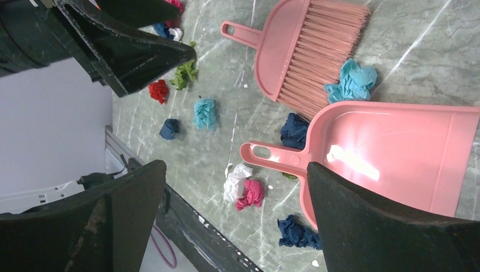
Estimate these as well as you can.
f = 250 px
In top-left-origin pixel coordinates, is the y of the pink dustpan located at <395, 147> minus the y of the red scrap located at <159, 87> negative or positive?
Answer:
Positive
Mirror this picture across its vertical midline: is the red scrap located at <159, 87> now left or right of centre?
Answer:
Right
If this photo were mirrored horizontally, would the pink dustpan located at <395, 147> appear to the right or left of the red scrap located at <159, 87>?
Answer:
Left
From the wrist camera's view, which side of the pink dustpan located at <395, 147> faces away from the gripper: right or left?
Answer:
Right
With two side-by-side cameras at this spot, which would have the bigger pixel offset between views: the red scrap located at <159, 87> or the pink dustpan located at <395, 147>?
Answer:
The pink dustpan
